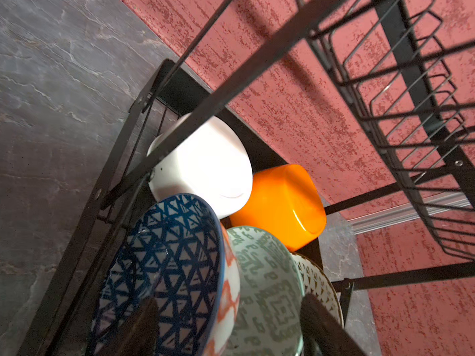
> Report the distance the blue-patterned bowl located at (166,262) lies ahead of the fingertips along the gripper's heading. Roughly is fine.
The blue-patterned bowl located at (166,262) is 8 centimeters ahead.
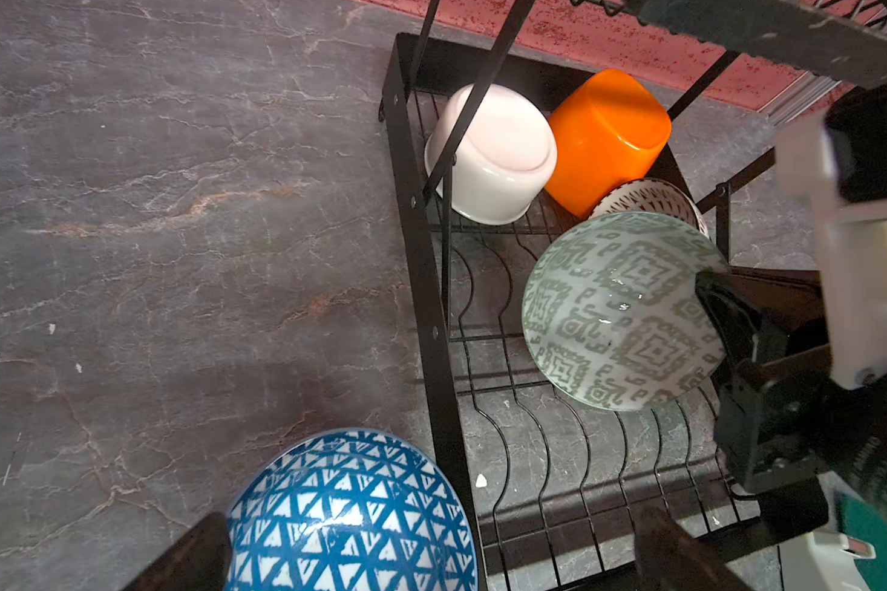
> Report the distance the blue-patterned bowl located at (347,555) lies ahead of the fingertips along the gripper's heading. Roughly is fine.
The blue-patterned bowl located at (347,555) is 8 centimeters ahead.
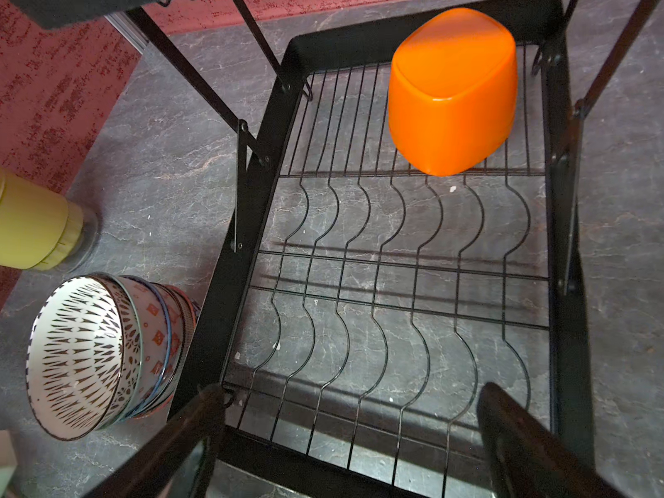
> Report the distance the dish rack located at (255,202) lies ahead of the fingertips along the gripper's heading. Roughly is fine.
The dish rack located at (255,202) is 23 centimeters ahead.
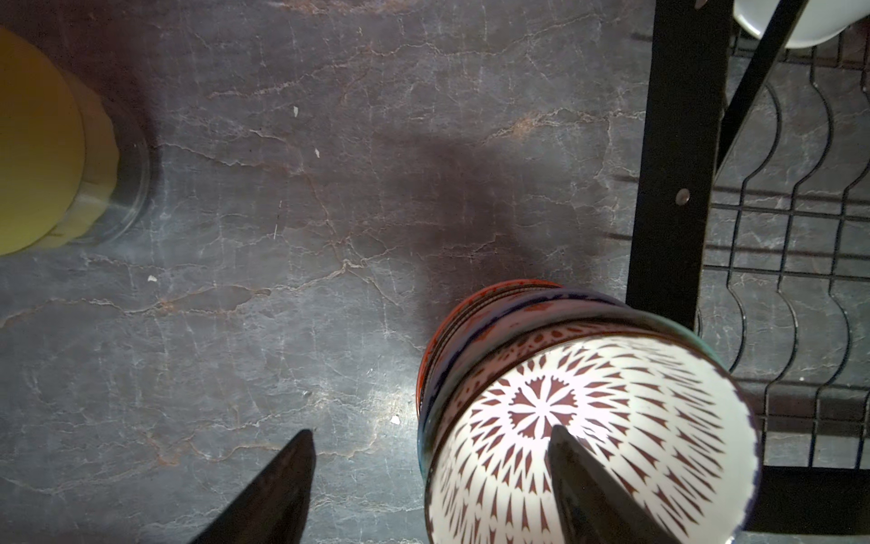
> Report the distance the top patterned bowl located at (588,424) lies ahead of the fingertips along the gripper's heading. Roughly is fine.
The top patterned bowl located at (588,424) is 4 centimeters ahead.
